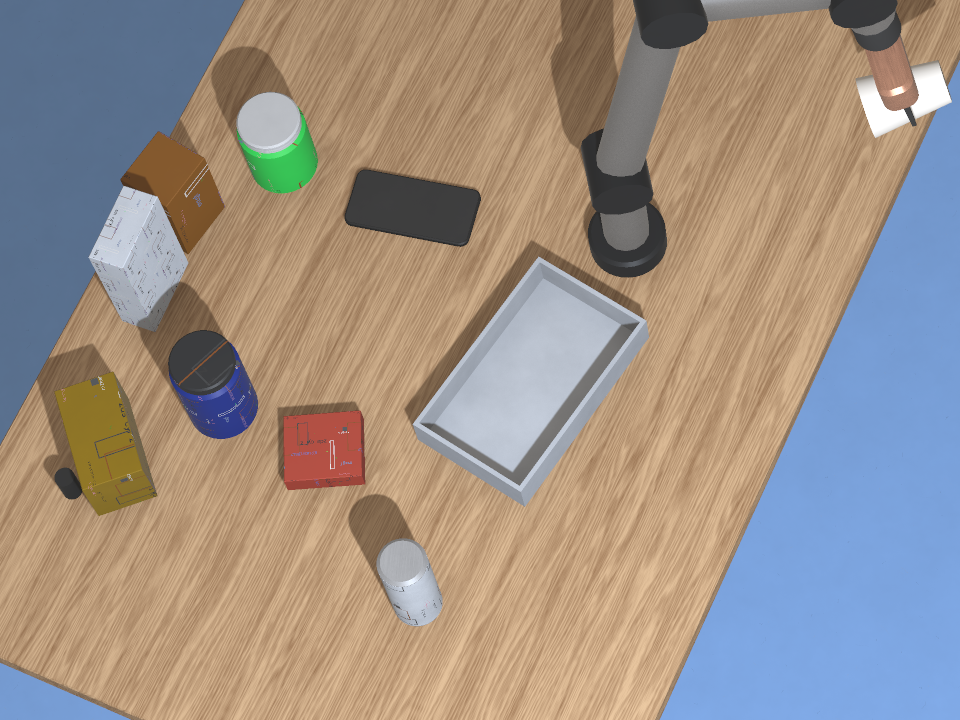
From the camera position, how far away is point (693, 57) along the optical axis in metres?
3.52

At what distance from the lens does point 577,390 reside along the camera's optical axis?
11.046 ft

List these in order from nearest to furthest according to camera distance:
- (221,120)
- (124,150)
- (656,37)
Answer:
(656,37)
(221,120)
(124,150)

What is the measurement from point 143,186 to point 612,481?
60.9cm

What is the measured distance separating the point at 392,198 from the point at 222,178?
0.20m

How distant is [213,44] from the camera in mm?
4611

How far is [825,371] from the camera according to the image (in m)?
4.29

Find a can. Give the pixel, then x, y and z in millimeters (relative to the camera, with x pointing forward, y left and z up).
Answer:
(409,582), at (3162, 72, -228)

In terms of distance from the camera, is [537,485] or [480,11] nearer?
[537,485]

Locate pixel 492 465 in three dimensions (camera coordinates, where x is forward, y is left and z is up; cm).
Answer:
(334.3, -1.4, -11.4)

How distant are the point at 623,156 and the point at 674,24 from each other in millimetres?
277

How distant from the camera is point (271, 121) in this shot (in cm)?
342.0

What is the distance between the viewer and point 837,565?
4173mm

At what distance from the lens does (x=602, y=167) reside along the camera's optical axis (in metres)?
3.23

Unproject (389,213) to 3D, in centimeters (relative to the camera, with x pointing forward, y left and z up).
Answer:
(347.4, 10.2, 16.5)

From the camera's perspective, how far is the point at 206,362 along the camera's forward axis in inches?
129.33

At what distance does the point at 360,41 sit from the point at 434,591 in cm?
70.9

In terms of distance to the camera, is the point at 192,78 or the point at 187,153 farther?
the point at 192,78
